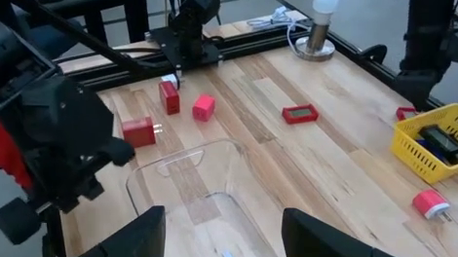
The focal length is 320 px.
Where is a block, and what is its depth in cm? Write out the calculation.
Pixel: (205, 104)
Edge pixels: (197, 120), (210, 95)
Size in pixels = √((210 - 197)² + (120 - 95)²) = 28 px
True size ≈ 5.4 cm
Distance = focal length · true size / size in pixels = 320 · 5.4 / 28 = 61.7 cm
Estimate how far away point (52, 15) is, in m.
0.570
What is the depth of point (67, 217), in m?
0.492
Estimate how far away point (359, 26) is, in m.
2.846
